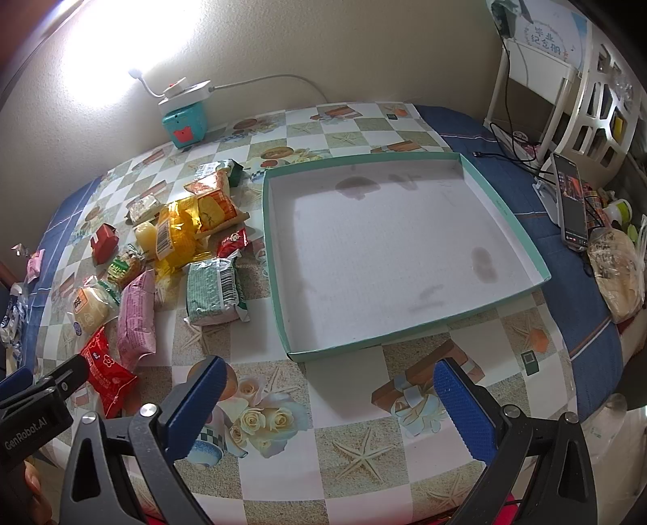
Query: Depth reading at the spot at 295,297?
Result: 22.8 centimetres
Query: which of the spot at 369,177 and the spot at 228,302 does the camera see from farther away
Result: the spot at 369,177
Query: From the camera, how far is the spot at 207,337?
Result: 21.2 centimetres
Query: which one is more distant the spot at 230,439 or the spot at 303,157
Result: the spot at 303,157
